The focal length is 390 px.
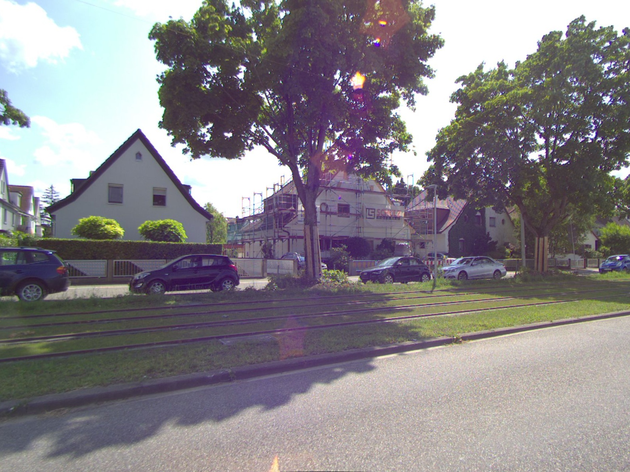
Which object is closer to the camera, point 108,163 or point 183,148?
point 183,148

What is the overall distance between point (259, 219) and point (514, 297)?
28.5 m

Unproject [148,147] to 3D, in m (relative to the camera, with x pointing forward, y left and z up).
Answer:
(26.37, 11.10, 5.70)

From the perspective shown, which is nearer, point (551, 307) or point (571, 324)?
point (571, 324)

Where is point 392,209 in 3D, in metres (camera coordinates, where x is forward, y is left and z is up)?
(35.18, -7.13, 2.35)

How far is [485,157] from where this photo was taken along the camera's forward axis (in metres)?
24.5

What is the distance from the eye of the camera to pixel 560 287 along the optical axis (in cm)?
1567

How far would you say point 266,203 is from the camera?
36.3m

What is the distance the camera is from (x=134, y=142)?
85.0 ft

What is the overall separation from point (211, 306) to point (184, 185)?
1845cm

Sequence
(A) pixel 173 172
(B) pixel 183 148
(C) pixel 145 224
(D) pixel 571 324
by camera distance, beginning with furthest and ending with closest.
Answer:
1. (A) pixel 173 172
2. (C) pixel 145 224
3. (B) pixel 183 148
4. (D) pixel 571 324

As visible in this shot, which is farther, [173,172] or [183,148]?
[173,172]

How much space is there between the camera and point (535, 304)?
34.4 ft

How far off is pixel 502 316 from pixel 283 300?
588cm

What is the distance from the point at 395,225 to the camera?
36583 millimetres

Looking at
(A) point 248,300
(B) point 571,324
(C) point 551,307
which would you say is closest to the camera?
(B) point 571,324

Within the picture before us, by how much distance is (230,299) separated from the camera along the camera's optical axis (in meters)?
11.6

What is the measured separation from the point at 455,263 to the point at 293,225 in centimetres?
1425

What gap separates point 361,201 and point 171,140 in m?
21.9

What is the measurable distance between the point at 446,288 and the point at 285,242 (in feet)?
59.9

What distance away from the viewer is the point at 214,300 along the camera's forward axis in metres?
11.4

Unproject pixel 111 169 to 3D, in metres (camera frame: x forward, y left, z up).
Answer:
(25.24, 12.99, 4.07)

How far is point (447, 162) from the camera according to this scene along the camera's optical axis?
96.4 ft
